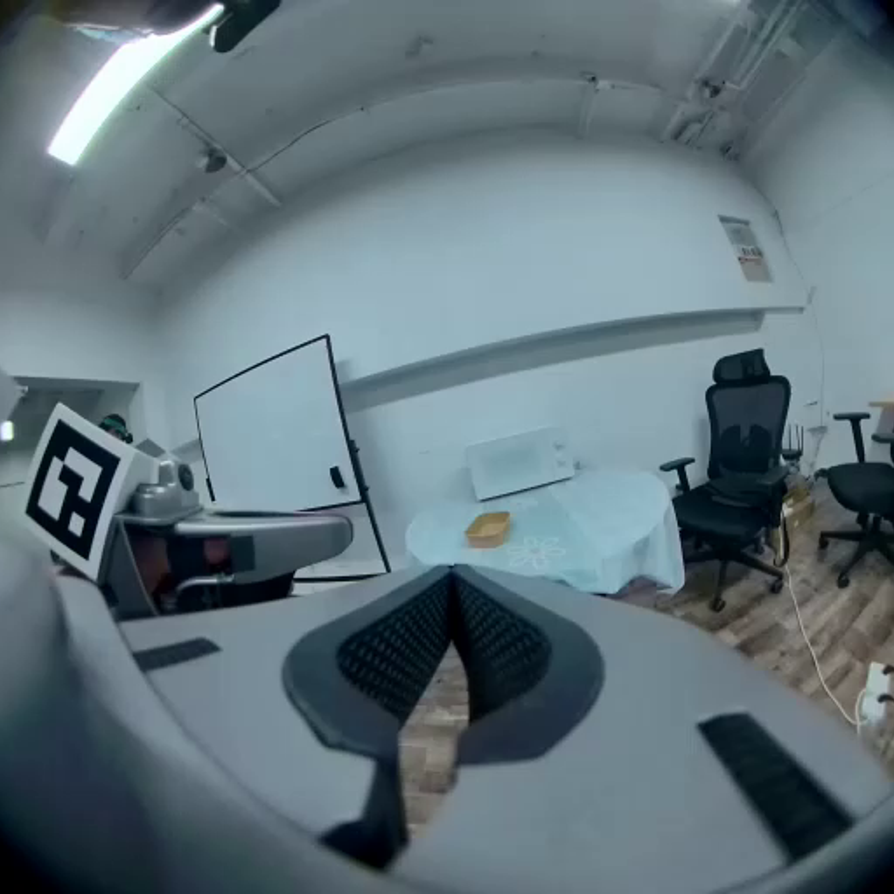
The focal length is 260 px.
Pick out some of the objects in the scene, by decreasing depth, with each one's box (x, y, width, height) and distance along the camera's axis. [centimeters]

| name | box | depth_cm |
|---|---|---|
| whiteboard | [194, 335, 169, 177] | 130.3 |
| white microwave | [466, 428, 108, 71] | 110.6 |
| orange basket | [466, 512, 44, 36] | 83.1 |

